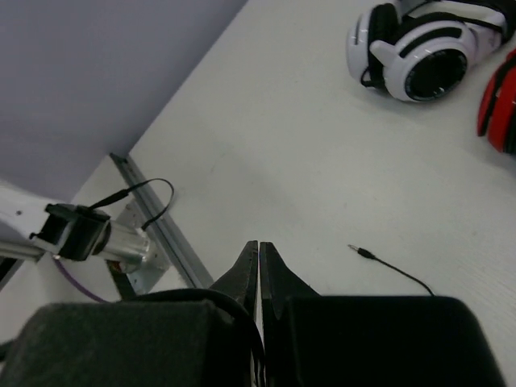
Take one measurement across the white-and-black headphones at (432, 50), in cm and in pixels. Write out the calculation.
Real span ≈ 16.2 cm
Edges: (347, 50), (494, 50)
Apparent span = 494 − 347 = 147 px
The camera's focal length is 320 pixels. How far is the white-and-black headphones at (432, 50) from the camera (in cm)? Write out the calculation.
Distance from the camera = focal length × real span / apparent span = 320 × 16.2 / 147 = 35.3 cm
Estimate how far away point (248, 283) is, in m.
0.09
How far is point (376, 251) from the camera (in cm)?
36.7
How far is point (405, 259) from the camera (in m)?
0.35
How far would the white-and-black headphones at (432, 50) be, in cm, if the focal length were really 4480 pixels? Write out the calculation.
Distance from the camera = focal length × real span / apparent span = 4480 × 16.2 / 147 = 493.7 cm
